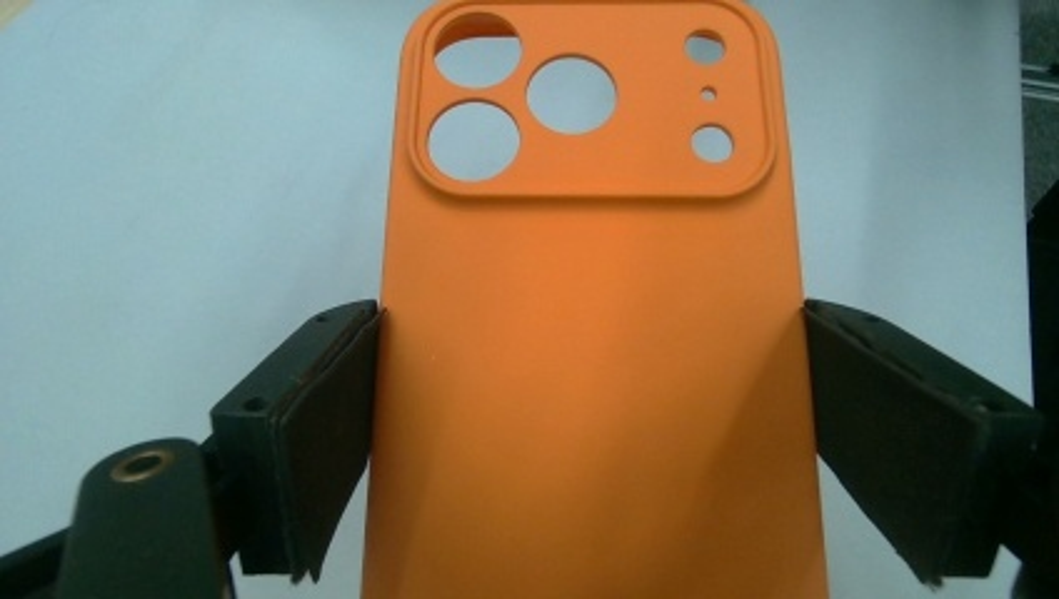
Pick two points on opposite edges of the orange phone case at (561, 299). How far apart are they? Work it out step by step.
True size ≈ 6.6 cm
Edges: (383, 299), (800, 299)
Apparent size = 800 - 383 = 417 px
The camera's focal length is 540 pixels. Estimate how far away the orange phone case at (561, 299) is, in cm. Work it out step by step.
Distance = focal length * true size / apparent size = 540 * 6.6 / 417 = 8.5 cm
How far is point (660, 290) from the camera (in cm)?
8.6
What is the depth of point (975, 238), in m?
0.196
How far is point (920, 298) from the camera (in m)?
0.188
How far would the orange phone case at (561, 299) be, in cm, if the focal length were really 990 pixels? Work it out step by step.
Distance = focal length * true size / apparent size = 990 * 6.6 / 417 = 15.7 cm
